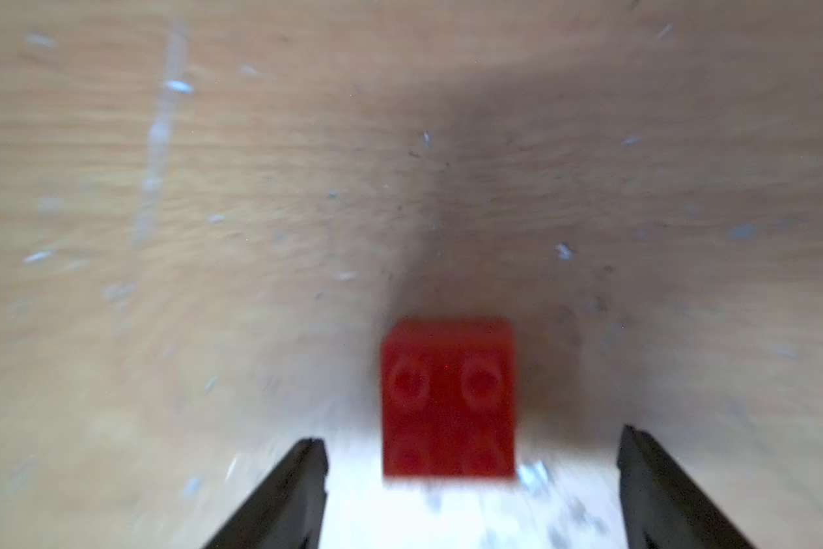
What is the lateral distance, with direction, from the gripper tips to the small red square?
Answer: 4 millimetres to the left
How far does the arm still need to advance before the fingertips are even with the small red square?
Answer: 9 millimetres
